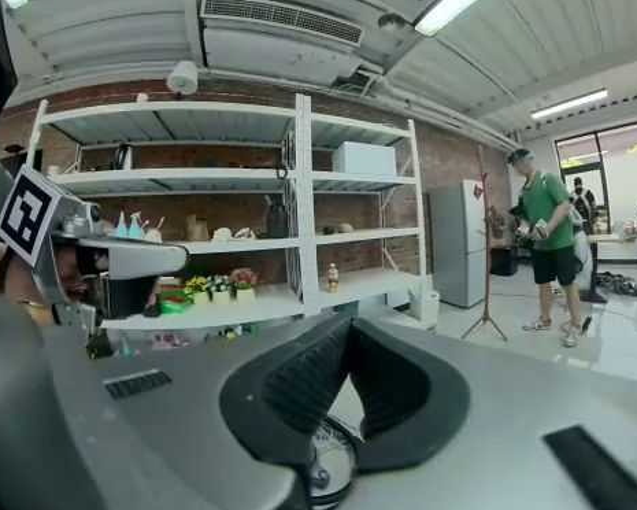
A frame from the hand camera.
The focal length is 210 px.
[request] Going by depth from the camera, is point (230, 152) the nearer one relative to point (306, 143)? Answer in JSON.
[reply] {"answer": false}
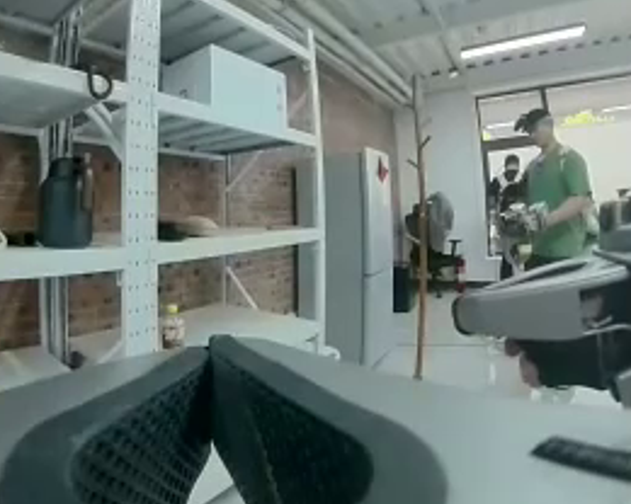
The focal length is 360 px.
[request] Going by depth from the camera, is point (78, 136) the nearer one relative to point (486, 90)? Answer in JSON.
[reply] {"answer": true}
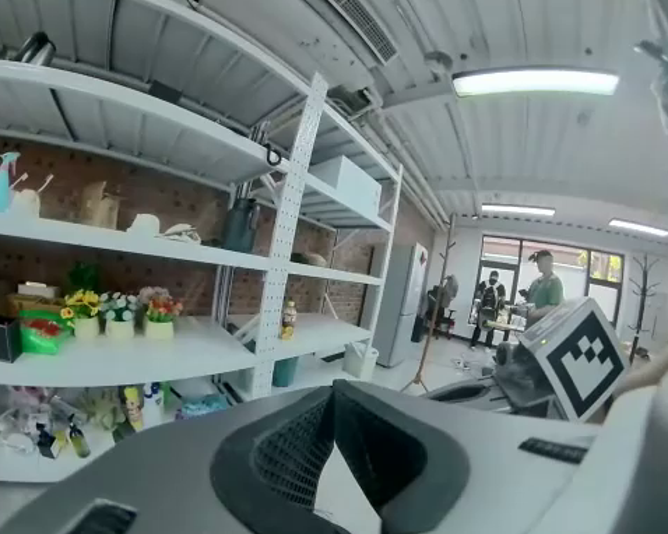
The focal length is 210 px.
[request] Going by depth from the camera, is point (312, 210) the nearer one relative to point (425, 160)? Answer in JSON.
[reply] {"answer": true}
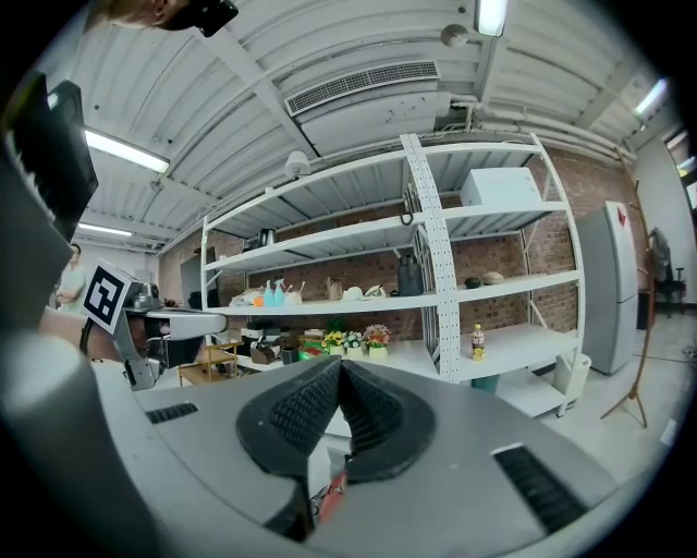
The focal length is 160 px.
[request] Going by depth from the camera, is point (401, 162) the nearer one relative to point (225, 161)? Answer in JSON.
[reply] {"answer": true}
